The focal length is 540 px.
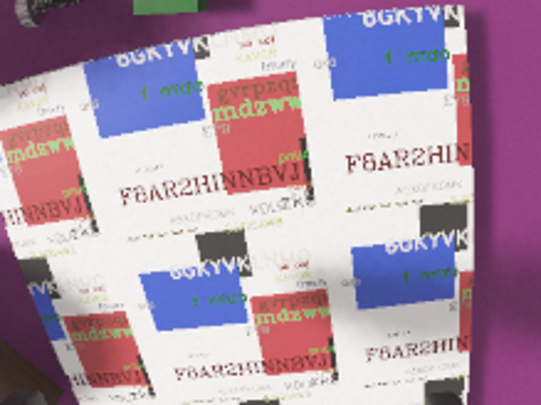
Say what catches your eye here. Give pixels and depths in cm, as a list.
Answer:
- book (253, 263): 18.8 cm
- bolt (35, 3): 16.4 cm

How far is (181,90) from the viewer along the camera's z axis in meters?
0.167

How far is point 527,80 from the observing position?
17.4cm

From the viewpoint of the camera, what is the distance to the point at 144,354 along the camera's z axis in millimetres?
206

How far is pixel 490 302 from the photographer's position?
207mm

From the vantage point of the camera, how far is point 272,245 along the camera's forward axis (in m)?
0.186

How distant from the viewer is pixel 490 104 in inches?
7.02

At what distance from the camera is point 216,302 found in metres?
0.195

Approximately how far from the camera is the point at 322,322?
196 mm
